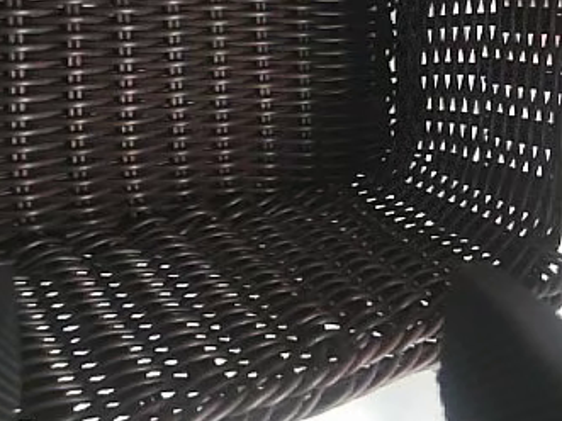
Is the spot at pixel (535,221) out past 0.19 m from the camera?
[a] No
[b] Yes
b
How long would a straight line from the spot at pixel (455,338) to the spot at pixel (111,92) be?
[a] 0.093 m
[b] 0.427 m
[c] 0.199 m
c
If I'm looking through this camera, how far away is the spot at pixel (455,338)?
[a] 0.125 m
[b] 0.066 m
a
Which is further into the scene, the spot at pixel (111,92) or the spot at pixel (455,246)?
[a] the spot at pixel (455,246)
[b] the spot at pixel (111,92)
a
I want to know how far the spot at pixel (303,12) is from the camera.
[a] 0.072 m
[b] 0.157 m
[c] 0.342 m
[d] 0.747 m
c
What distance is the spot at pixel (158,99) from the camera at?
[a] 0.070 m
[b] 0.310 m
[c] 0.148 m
b
